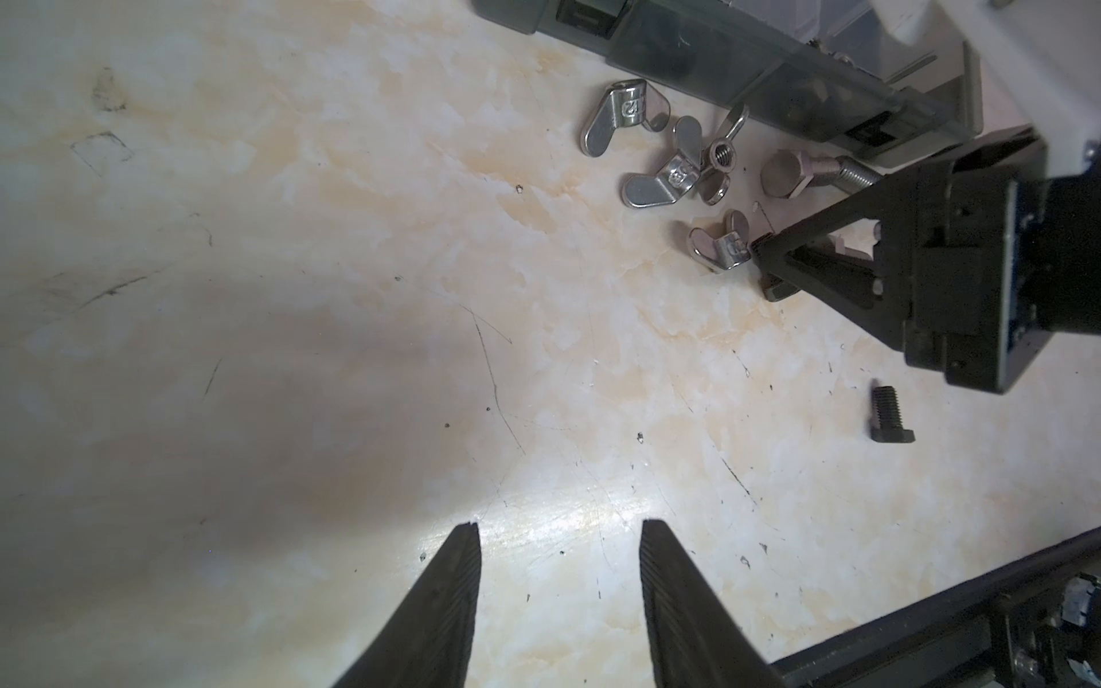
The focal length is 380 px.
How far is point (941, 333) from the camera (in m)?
0.134
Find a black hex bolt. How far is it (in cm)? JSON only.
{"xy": [889, 433], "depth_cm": 23.6}
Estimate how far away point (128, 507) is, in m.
0.122
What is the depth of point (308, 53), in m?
0.150
